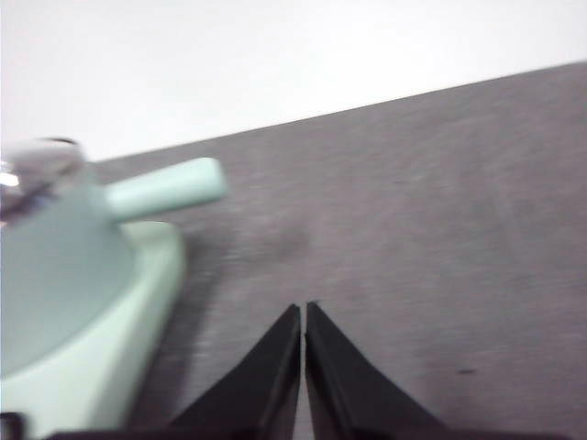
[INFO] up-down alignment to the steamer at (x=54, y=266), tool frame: Down: 4.2 cm.
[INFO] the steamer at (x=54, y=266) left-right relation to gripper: Left.
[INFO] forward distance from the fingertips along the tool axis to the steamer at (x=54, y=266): 11.3 cm.
